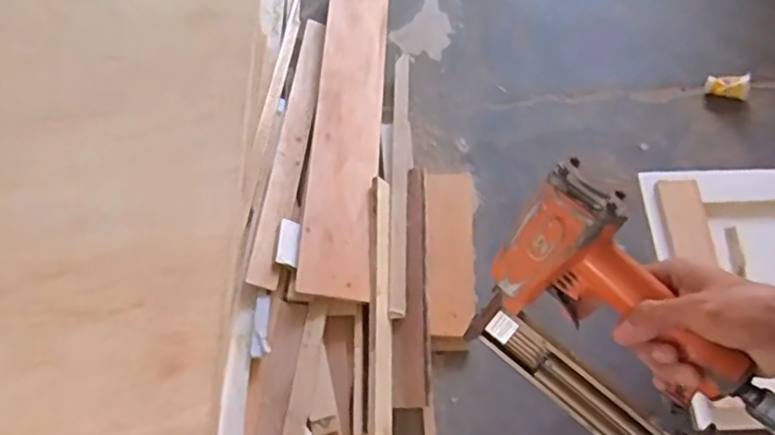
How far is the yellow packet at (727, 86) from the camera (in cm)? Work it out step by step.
Edges: (703, 88), (750, 88)
Actual span: about 11.3 cm
Span in pixels = 750 - 703 = 47 px
Focal length: about 650 px
Distance = focal length * actual span / span in pixels = 650 * 11.3 / 47 = 156.3 cm
